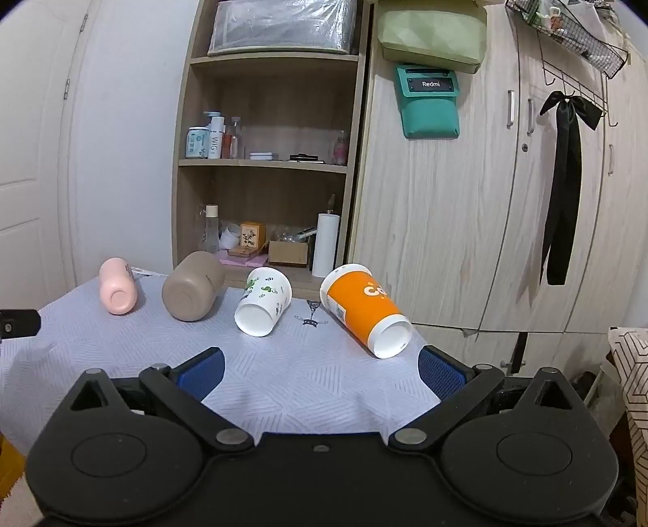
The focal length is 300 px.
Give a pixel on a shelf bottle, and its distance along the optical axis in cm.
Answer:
(214,140), 73.8 centimeters
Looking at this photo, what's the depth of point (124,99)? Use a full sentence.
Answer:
The scene depth at point (124,99) is 94.8 centimeters.
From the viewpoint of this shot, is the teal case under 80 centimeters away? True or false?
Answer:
true
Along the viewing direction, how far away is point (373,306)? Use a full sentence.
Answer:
The camera is separated from point (373,306) by 37.5 centimeters.
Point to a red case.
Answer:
I can't spot any red case.
